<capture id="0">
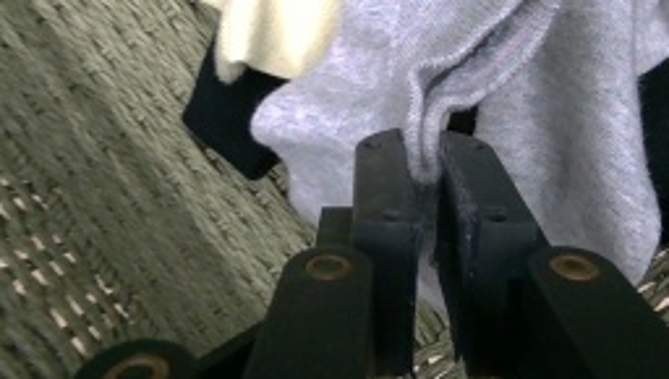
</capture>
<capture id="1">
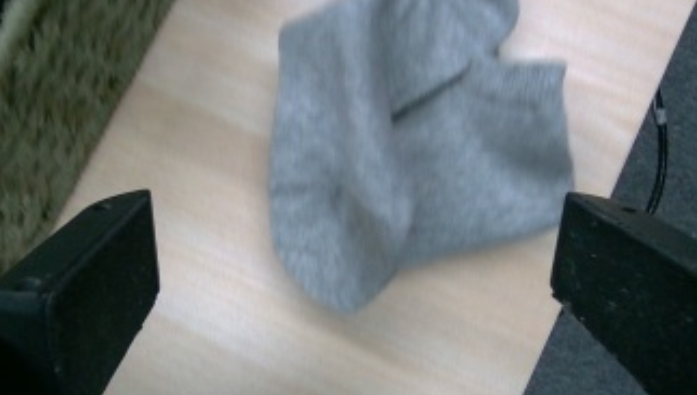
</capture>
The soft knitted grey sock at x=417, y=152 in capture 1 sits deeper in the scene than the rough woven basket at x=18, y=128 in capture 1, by 4.6 centimetres.
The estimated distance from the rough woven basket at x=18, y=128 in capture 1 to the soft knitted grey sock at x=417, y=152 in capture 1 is 13.2 centimetres.
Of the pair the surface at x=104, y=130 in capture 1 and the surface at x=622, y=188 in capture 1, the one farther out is the surface at x=622, y=188 in capture 1.
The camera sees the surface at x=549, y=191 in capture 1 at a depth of 17.3 centimetres.
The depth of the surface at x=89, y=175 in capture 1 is 18.1 centimetres.
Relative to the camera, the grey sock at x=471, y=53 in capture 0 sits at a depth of 11.6 centimetres.
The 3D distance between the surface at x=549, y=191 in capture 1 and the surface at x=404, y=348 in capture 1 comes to 7.9 centimetres.
